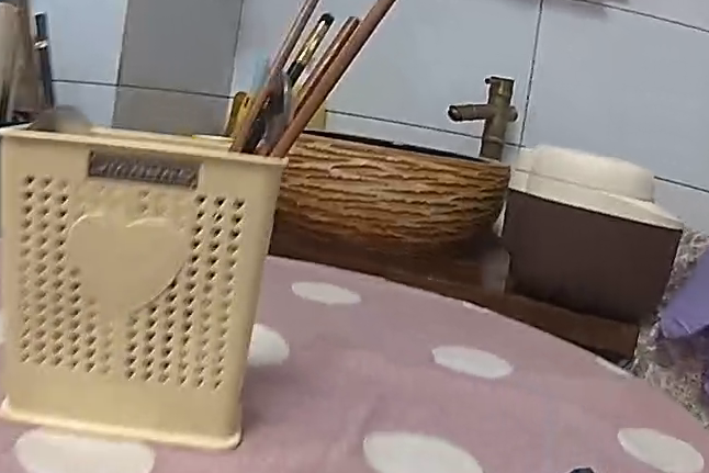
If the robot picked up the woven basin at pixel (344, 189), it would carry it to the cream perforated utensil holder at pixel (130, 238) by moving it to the left in the frame.
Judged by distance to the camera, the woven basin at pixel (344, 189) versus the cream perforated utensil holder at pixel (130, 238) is farther.
